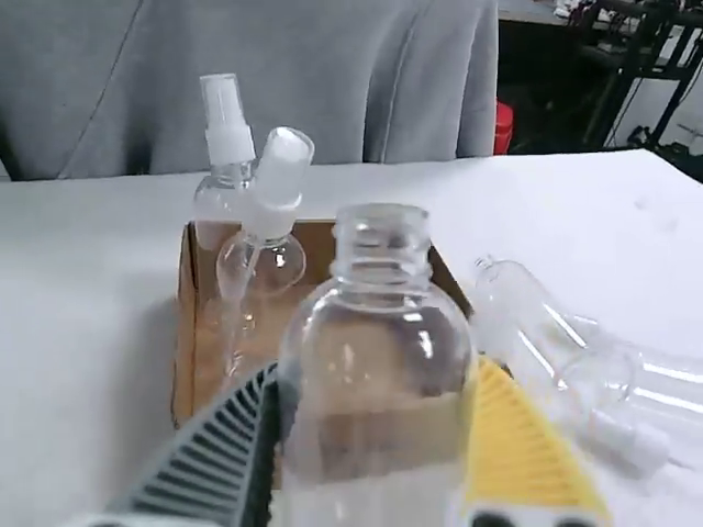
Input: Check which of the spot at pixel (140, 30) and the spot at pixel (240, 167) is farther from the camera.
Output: The spot at pixel (140, 30)
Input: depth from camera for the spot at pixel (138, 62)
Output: 39.9 cm
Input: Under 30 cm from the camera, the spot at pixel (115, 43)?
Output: Nope
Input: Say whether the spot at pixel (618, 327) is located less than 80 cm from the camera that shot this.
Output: Yep
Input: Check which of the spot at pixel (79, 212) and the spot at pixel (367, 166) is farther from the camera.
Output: The spot at pixel (367, 166)
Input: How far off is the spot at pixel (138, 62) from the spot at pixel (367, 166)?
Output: 23.8 cm
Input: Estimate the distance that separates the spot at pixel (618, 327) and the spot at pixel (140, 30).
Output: 42.8 cm
